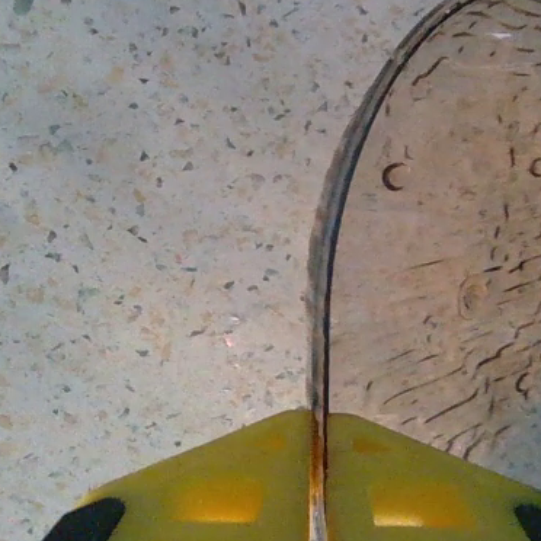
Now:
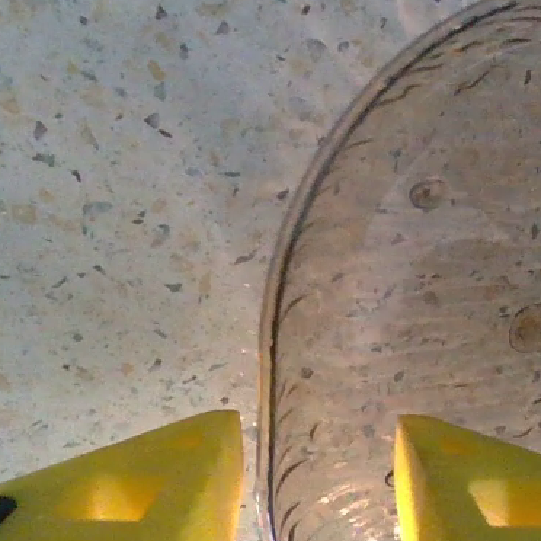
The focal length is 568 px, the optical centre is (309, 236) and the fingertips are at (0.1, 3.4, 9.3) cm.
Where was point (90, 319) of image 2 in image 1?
[77, 375]
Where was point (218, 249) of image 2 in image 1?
[177, 325]
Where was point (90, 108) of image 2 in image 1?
[89, 221]
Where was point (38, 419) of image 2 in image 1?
[30, 452]
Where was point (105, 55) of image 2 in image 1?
[102, 185]
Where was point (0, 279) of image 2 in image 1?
[13, 343]
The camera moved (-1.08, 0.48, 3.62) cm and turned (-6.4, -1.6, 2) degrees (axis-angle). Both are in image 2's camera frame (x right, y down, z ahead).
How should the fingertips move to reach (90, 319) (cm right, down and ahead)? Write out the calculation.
Same point in image 1: (77, 375)
Lens distortion: small
With the camera's turn undone = (77, 375) rotated by (6.4, 1.6, -2) degrees = (104, 316)
Parallax in x = 104 − 90 = 14 px
Pixels from centre = 104 − 309 = -205 px
Depth = (focal length × move right − pixels from centre × move ahead) ÷ parallax = (568 × (-1.08) − (-205) × 3.62) ÷ 14 = (-613.44 − (-742.1)) ÷ 14 = 128.66 ÷ 14 = 9.2 cm
Right of the camera = (x − centre x) × depth ÷ focal length = (90 − 309) × 9.2 ÷ 568 = -3.5 cm
Down from the camera = (y − centre y) × depth ÷ focal length = (319 − 236) × 9.2 ÷ 568 = 1.3 cm
From the fingertips = (right, down, depth) − fingertips = (-3.5, 1.3, 9.2) − (0.1, 3.4, 9.3) = (-3.6, -2.1, -0.1) cm
If I closed now, would that point be between the fingertips? no
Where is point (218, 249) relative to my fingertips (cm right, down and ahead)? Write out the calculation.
Same point in image 1: (177, 325)
Lens distortion: small
With the camera's turn undone = (177, 325) rotated by (6.4, 1.6, -2) degrees = (197, 265)
Parallax in x = 197 − 218 = -21 px
Pixels from centre = 197 − 309 = -112 px
Depth = (focal length × move right − pixels from centre × move ahead) ÷ parallax = (568 × (-1.08) − (-112) × 3.62) ÷ (-21) = (-613.44 − (-405.44)) ÷ (-21) = -208 ÷ (-21) = 9.9 cm
Right of the camera = (x − centre x) × depth ÷ focal length = (218 − 309) × 9.9 ÷ 568 = -1.6 cm
Down from the camera = (y − centre y) × depth ÷ focal length = (249 − 236) × 9.9 ÷ 568 = 0.2 cm
From the fingertips = (right, down, depth) − fingertips = (-1.6, 0.2, 9.9) − (0.1, 3.4, 9.3) = (-1.7, -3.2, 0.6) cm
If I closed now, would that point be between the fingertips? no
